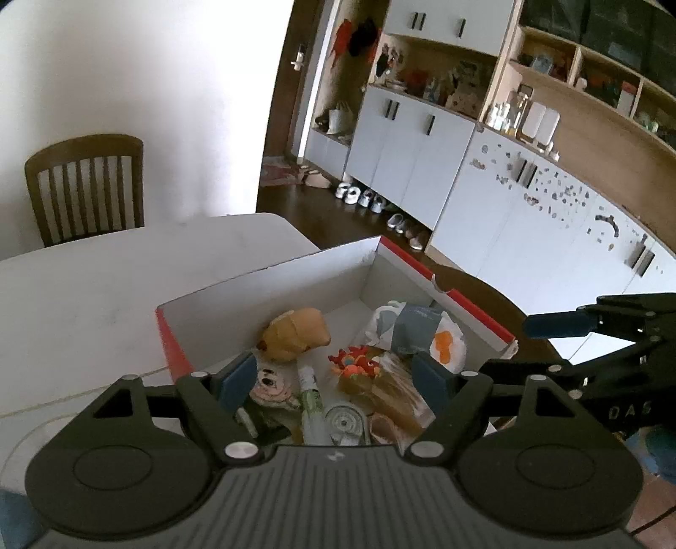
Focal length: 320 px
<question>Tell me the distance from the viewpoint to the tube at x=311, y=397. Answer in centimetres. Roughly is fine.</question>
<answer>About 28 centimetres from the camera.</answer>
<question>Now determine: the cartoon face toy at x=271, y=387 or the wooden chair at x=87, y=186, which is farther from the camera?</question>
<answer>That's the wooden chair.</answer>
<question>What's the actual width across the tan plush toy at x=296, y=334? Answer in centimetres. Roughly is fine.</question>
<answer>roughly 5 centimetres</answer>
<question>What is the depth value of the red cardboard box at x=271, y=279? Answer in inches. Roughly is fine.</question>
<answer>Its depth is about 12 inches.</answer>
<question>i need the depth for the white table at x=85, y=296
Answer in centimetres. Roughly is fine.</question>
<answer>About 34 centimetres.</answer>
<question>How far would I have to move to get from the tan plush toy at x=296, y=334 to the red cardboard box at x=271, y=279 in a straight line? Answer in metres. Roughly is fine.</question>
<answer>They're about 0.06 metres apart.</answer>
